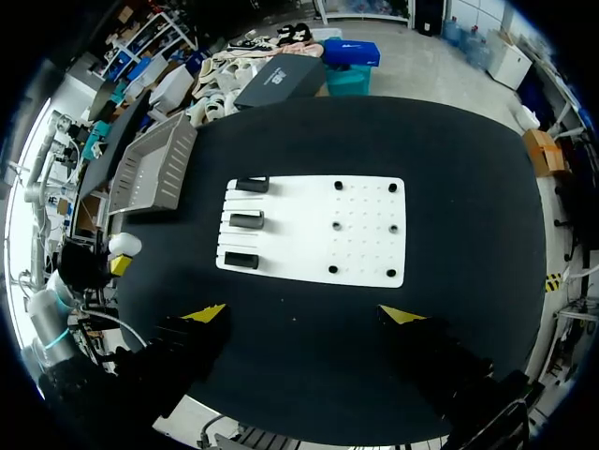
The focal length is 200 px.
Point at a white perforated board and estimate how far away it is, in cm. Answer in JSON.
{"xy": [298, 244], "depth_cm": 28.8}
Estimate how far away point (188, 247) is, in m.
0.35
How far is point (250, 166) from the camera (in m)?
0.34
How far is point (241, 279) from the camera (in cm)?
31.2
